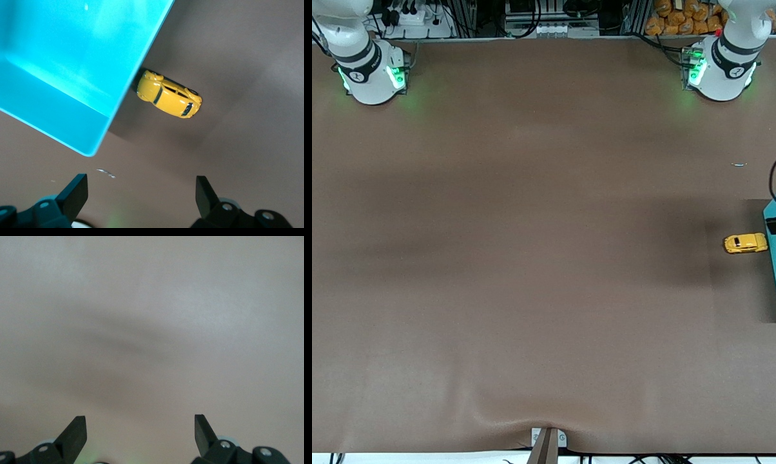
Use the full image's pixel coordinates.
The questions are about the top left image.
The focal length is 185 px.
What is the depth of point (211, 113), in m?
0.315
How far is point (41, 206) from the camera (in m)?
0.103
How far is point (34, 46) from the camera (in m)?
0.310
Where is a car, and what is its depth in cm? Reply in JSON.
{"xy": [169, 95], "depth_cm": 27.9}
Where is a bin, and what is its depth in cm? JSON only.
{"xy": [71, 62], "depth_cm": 31.2}
